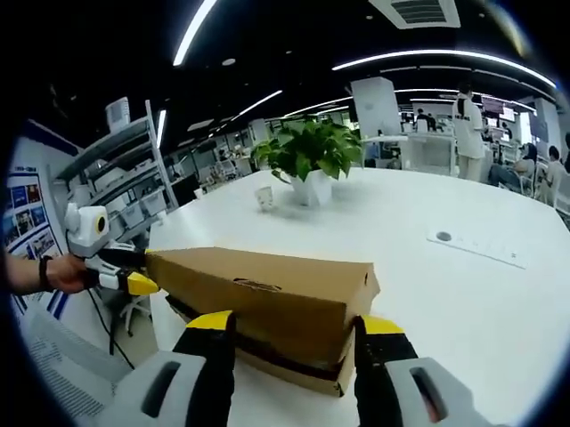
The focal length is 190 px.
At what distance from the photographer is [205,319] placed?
0.300ft

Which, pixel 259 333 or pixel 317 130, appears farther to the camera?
pixel 317 130

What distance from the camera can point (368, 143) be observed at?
3807 millimetres

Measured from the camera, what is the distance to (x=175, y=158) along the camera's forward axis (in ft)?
16.35

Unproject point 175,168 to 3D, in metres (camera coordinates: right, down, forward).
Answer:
(-3.878, -1.977, 5.052)

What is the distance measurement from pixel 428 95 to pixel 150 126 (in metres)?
6.83

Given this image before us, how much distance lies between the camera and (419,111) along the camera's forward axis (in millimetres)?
4025

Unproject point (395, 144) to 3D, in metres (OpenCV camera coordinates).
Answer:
(2.330, -1.939, 3.559)

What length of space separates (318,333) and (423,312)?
0.23 m

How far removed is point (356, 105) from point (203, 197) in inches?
204.31

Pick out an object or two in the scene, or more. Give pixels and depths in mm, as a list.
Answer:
- flat socket plate (445,237): 342 mm

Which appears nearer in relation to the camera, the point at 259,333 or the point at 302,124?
the point at 259,333

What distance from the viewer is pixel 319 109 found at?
5.23 metres

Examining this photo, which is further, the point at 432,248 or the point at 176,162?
the point at 176,162

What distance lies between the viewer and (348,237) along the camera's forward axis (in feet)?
1.48

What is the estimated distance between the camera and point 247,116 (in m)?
5.42

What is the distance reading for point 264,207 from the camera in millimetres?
731
